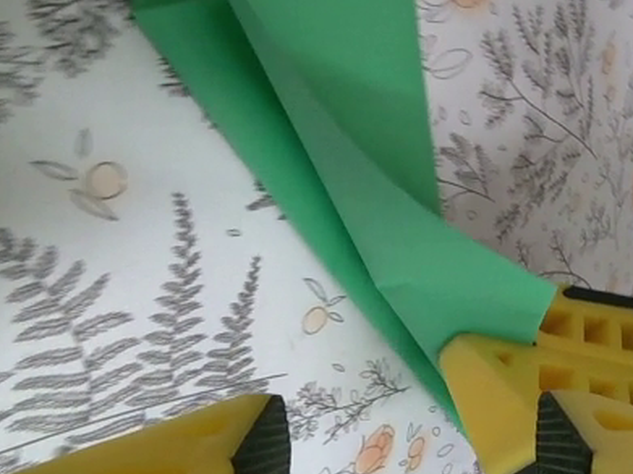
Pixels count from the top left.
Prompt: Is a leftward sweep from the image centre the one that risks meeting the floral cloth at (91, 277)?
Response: yes

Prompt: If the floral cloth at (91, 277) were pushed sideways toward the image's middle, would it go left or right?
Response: right

